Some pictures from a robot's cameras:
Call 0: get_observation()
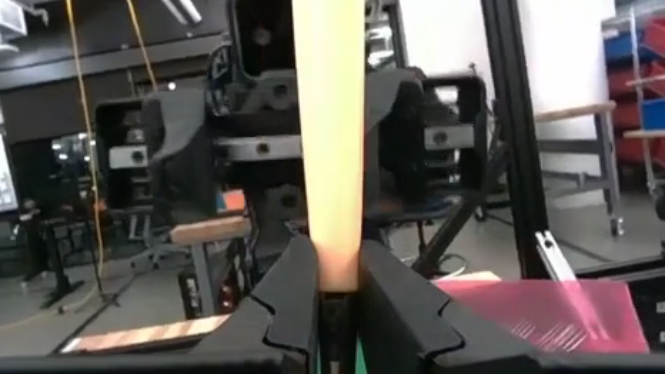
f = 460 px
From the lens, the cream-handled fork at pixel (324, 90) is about 9 cm away.
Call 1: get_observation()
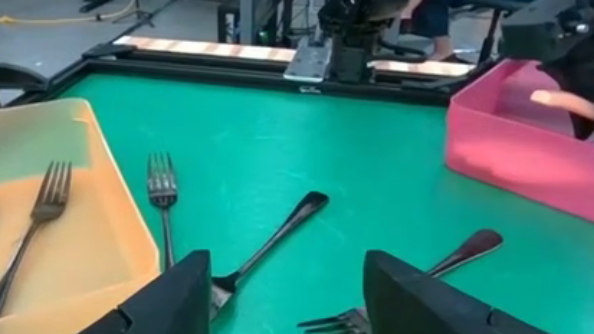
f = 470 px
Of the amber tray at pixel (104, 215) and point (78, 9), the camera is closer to the amber tray at pixel (104, 215).
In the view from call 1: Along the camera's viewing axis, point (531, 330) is 7 cm out.
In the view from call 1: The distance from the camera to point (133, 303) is 7 cm.
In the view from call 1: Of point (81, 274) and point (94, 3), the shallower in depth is point (81, 274).
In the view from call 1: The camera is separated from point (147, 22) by 358 cm.
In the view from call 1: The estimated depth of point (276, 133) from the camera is 51 cm.
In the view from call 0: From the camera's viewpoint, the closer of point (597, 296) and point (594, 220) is point (597, 296).
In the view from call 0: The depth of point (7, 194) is 405 cm.
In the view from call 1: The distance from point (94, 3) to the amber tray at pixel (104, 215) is 420 cm.
